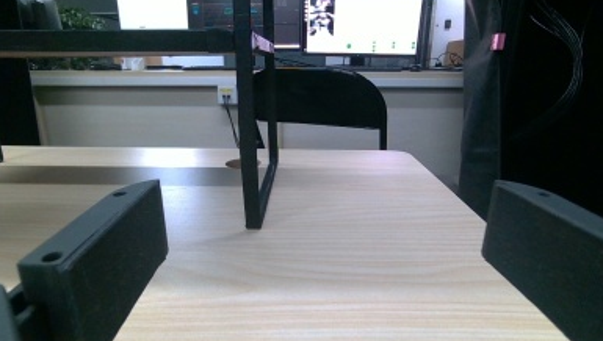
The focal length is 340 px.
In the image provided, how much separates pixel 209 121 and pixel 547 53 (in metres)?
1.369

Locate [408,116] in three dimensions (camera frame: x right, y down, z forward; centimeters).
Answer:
(46.4, -23.6, 150.4)

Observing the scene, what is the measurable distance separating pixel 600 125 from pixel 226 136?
140.7 centimetres

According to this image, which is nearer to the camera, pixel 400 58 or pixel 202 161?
pixel 202 161

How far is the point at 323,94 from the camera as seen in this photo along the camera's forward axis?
97.7cm

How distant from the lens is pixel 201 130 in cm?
165.4

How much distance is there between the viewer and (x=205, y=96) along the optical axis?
5.258ft

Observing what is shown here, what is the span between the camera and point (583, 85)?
3.489 ft

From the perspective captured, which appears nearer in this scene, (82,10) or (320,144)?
(320,144)

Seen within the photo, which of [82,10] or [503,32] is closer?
[503,32]

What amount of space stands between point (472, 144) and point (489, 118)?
105 millimetres

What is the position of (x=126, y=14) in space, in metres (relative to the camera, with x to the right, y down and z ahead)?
(-1.968, -1.748, 3.744)

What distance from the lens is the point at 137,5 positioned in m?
3.691

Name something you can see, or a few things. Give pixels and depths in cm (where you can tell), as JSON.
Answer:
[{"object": "rack leg", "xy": [254, 139]}, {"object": "black chair", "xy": [329, 100], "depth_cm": 97.6}]

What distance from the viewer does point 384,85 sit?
1482 millimetres

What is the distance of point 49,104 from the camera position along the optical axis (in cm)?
160.6

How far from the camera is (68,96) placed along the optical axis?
1596 millimetres

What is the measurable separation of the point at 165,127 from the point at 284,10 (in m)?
0.869
